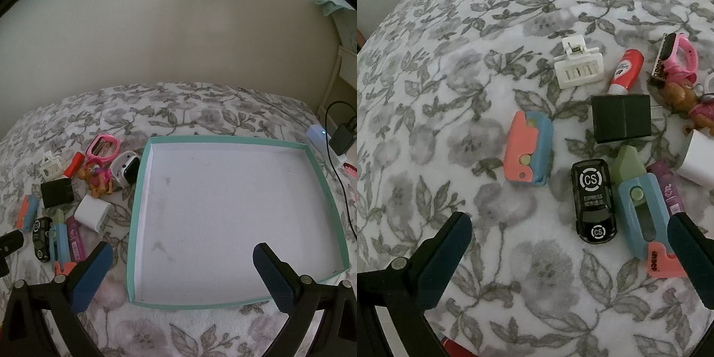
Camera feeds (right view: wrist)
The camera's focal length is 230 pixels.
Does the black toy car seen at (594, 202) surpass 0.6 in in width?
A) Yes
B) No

A

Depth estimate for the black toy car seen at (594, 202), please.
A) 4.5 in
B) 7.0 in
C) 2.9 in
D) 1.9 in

B

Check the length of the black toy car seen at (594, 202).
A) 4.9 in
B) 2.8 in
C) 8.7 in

B

